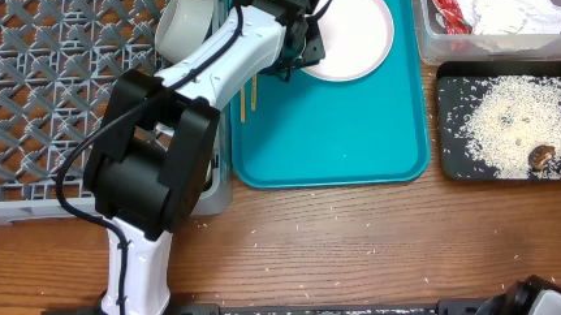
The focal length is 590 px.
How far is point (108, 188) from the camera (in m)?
0.52
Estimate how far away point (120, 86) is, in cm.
50.4
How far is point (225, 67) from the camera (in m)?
0.56
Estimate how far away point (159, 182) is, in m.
0.50
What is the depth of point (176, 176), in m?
0.50
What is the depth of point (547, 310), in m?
0.64
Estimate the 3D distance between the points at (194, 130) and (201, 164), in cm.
3.9
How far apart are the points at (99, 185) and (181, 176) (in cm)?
8.0
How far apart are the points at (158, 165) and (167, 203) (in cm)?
3.6
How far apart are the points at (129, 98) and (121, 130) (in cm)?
3.0
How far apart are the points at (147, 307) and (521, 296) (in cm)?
43.2
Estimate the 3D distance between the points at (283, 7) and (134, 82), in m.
0.22
